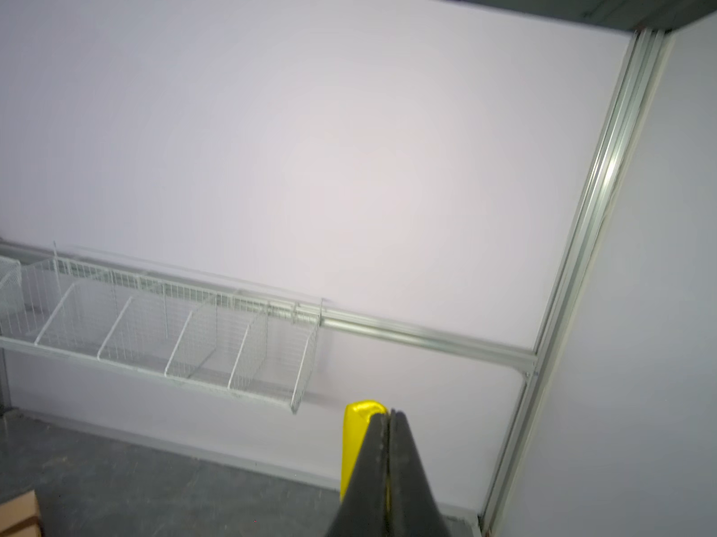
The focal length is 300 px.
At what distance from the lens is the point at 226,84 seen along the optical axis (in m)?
0.556

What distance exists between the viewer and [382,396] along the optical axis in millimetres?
649

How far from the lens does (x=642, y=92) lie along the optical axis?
43.5cm

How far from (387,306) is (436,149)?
294mm

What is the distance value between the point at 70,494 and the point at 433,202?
869mm

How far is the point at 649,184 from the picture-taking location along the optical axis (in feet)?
1.360

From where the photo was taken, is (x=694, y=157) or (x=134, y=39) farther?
(x=134, y=39)

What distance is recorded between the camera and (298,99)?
543mm

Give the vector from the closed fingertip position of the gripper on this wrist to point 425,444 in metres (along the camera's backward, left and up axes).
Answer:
(-0.563, -0.140, -0.311)

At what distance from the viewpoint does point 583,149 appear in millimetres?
487

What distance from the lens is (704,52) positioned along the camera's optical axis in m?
0.357

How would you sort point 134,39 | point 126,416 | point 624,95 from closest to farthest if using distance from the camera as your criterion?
1. point 624,95
2. point 134,39
3. point 126,416

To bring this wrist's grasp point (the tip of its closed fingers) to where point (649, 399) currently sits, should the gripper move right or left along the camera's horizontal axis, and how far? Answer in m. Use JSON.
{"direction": "right", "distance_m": 0.365}

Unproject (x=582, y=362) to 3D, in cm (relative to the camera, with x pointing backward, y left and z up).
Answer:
(-49.2, -38.9, -15.2)

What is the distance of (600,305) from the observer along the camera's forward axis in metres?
0.472

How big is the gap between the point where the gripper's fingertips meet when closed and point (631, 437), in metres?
0.480

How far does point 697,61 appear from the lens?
1.198 ft

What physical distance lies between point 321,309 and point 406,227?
23.2 cm

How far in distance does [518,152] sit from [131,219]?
75.8 cm

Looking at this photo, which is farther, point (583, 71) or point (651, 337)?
point (583, 71)

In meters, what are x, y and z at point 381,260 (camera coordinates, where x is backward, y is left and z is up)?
(-0.588, -0.048, 0.016)

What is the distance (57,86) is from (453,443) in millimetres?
1022

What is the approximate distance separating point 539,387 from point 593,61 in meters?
0.555

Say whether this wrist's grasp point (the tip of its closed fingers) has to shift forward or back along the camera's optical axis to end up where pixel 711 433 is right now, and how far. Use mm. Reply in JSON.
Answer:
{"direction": "forward", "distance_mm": 189}

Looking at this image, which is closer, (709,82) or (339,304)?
(709,82)

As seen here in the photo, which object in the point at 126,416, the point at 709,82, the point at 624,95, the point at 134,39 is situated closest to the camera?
the point at 709,82

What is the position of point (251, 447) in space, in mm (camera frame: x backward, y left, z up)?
(-727, 241, -384)
